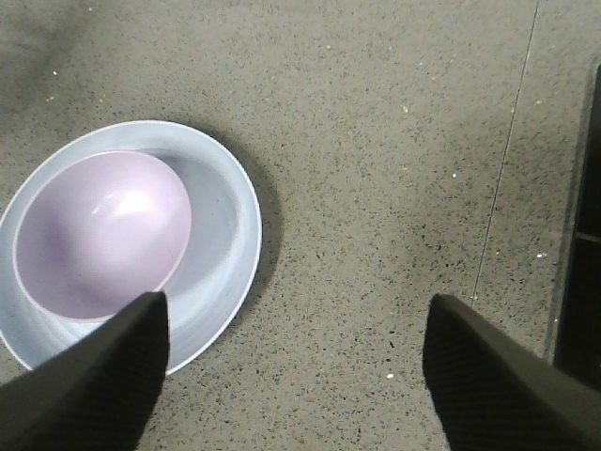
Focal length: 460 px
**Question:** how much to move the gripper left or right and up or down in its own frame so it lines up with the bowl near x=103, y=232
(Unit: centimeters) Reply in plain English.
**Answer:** In the gripper's own frame, pointing the fingers straight at the bowl near x=103, y=232 calls for a shift of 16.4 centimeters to the left and 8.7 centimeters down.

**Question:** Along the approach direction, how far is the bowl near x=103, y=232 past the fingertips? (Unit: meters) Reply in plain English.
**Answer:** Along where the gripper points, the separation between its tips and the bowl near x=103, y=232 is 0.263 meters.

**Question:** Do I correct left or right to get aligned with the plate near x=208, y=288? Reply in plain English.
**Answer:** The lateral correction needed for the plate near x=208, y=288 is to the left.

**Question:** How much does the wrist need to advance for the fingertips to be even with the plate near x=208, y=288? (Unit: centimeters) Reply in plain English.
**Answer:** The axial distance from the jaws to the plate near x=208, y=288 is 22.1 centimeters.

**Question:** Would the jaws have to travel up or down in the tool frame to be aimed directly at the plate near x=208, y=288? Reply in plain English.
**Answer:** In the tool frame, pointing straight at the plate near x=208, y=288 requires the gripper to move down.

